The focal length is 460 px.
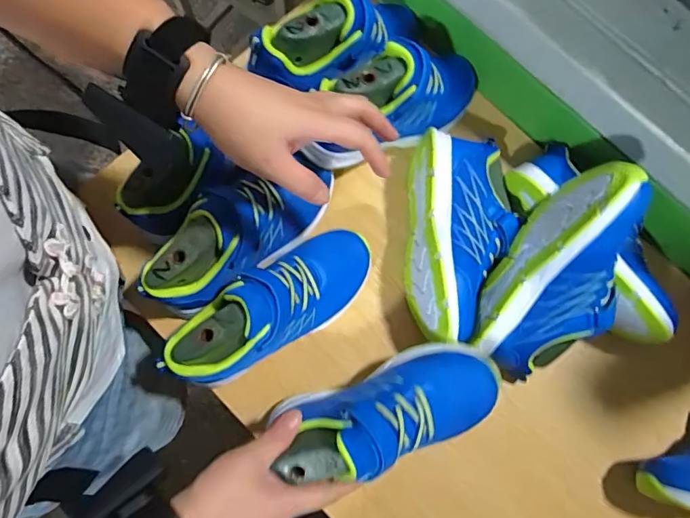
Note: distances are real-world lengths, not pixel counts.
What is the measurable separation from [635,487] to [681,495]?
52 mm

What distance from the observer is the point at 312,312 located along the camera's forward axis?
0.469m

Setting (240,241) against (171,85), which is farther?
(240,241)

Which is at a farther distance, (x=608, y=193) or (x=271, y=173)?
(x=608, y=193)

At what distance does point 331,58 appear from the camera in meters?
0.470

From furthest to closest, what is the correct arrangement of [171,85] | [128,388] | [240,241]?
[128,388] > [240,241] > [171,85]

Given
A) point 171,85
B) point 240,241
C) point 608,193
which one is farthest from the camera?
point 240,241

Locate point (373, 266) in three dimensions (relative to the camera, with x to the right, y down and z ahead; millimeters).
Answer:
(33, 9, 536)

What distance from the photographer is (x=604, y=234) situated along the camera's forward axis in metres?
0.390

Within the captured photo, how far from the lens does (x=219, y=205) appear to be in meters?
0.437

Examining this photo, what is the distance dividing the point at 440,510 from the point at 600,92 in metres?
0.451

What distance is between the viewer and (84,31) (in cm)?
29.1

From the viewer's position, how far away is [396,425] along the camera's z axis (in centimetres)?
39.3

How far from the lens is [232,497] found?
366mm

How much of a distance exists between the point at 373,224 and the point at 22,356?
38.5 cm

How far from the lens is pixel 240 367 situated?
18.25 inches

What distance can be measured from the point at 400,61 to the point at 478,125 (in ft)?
0.564

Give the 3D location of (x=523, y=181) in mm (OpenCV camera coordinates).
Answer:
(190, -82, 493)

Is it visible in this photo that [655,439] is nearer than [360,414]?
No

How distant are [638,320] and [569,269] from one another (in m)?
0.117

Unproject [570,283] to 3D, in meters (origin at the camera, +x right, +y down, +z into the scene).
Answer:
(0.201, 0.021, 0.415)

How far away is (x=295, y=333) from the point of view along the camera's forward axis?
47.4 cm

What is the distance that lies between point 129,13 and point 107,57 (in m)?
0.033
